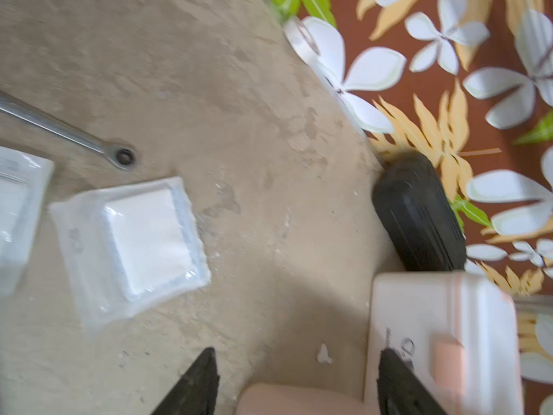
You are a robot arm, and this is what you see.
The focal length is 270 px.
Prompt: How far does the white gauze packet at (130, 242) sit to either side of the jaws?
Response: From here, 14.0cm to the left.

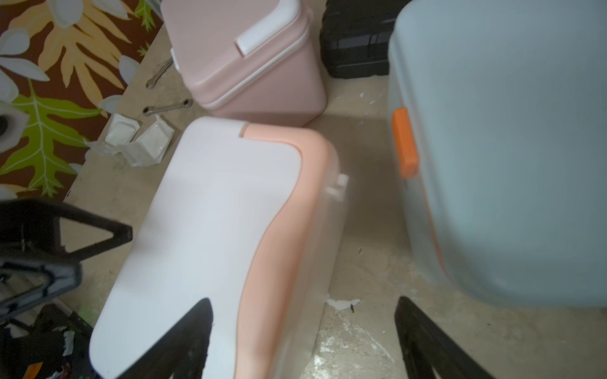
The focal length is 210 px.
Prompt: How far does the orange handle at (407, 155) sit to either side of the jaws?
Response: From here, 7.4cm to the right.

